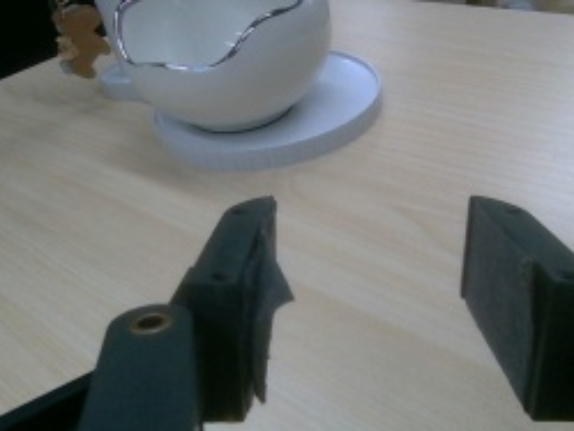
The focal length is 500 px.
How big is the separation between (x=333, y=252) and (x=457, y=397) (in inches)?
3.65

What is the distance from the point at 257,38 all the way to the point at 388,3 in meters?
0.335

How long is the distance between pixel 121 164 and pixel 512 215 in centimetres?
30.2

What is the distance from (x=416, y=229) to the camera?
251mm

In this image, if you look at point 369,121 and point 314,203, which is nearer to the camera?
point 314,203

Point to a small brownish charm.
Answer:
[79,35]

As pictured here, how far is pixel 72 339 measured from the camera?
0.758 ft

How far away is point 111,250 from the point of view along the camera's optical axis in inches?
10.87

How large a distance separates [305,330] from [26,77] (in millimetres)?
433

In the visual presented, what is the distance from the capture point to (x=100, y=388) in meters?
0.059

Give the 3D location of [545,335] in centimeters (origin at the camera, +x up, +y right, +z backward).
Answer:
(-1.8, 3.8, -7.1)

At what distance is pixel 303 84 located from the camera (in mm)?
308

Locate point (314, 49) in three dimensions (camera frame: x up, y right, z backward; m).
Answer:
(0.099, 0.017, -0.296)

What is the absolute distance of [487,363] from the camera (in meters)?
0.187

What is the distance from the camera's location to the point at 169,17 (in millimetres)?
346

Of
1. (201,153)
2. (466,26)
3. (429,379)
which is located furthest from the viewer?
(466,26)

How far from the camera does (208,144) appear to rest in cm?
32.4

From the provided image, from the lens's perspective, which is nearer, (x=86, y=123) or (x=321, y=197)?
(x=321, y=197)
